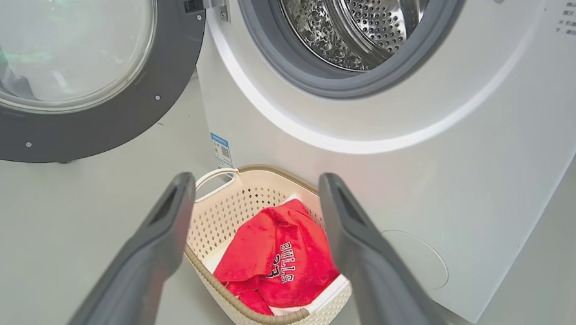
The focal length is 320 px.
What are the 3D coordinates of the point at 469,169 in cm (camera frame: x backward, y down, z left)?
(-36.9, 0.8, -19.6)

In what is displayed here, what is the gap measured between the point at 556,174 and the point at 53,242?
2.698ft

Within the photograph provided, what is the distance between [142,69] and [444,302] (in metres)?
0.56

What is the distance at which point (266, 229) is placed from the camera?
0.49 metres

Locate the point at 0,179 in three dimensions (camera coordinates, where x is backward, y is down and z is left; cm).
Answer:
(-80.3, 4.8, 83.5)

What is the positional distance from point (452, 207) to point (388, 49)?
412mm

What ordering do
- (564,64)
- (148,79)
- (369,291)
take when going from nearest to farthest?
(369,291) → (564,64) → (148,79)

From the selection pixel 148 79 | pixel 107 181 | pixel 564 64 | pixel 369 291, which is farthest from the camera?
pixel 107 181

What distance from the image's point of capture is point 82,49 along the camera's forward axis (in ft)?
1.26

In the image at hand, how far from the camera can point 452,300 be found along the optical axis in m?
0.47

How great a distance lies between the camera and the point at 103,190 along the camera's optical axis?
0.76m

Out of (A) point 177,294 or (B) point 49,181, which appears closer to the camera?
(A) point 177,294

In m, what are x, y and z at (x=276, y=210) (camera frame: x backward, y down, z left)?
(-0.499, 0.076, 0.019)

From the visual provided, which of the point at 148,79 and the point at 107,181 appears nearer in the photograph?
the point at 148,79

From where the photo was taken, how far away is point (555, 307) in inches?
19.84

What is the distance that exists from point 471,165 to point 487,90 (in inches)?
3.24

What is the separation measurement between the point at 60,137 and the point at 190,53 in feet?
0.76

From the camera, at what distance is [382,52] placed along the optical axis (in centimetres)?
69.6

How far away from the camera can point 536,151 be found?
0.32 m

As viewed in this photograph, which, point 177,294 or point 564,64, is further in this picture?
point 177,294

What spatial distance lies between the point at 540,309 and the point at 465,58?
41.7 centimetres

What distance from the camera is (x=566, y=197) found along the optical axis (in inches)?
27.59

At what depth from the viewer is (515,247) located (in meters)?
0.38
